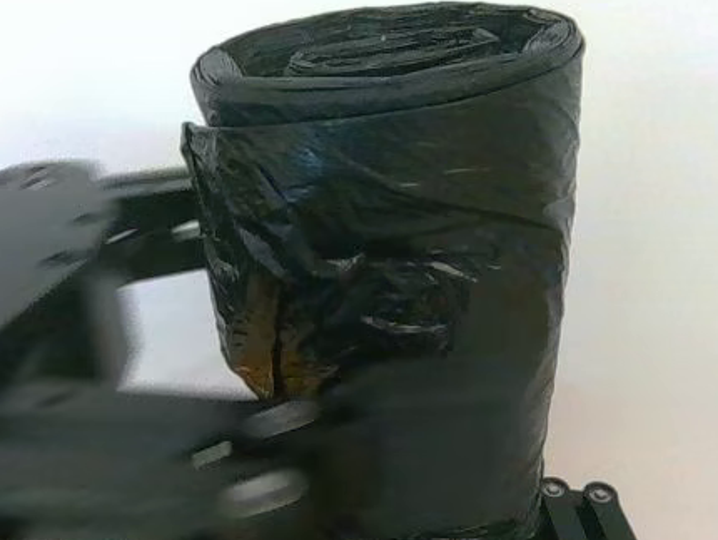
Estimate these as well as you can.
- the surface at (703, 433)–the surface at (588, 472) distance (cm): 4.1
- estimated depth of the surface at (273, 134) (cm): 7.7
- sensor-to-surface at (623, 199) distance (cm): 17.9
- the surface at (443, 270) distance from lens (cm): 8.2
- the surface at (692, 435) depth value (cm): 19.6
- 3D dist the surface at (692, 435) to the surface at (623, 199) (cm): 7.9
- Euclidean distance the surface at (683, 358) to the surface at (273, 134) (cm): 15.9
